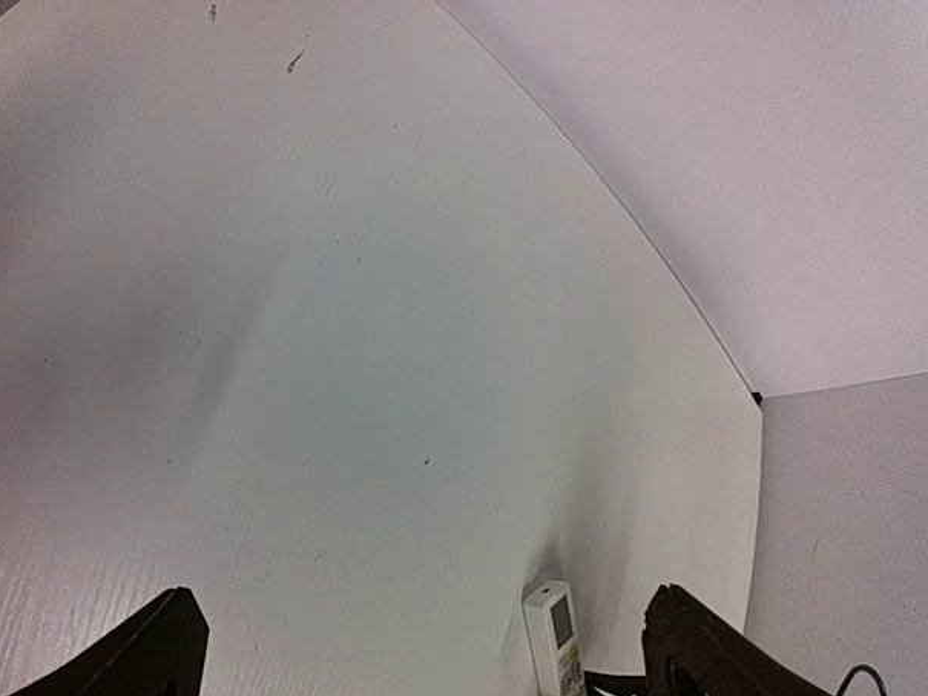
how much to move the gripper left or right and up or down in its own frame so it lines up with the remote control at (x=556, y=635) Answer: The in-plane displacement from the gripper axis to the remote control at (x=556, y=635) amounts to 9.4 cm to the right and 22.9 cm down.
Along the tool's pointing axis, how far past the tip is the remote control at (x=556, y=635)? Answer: The along-axis distance from the fingertips to the remote control at (x=556, y=635) works out to 15.1 cm.
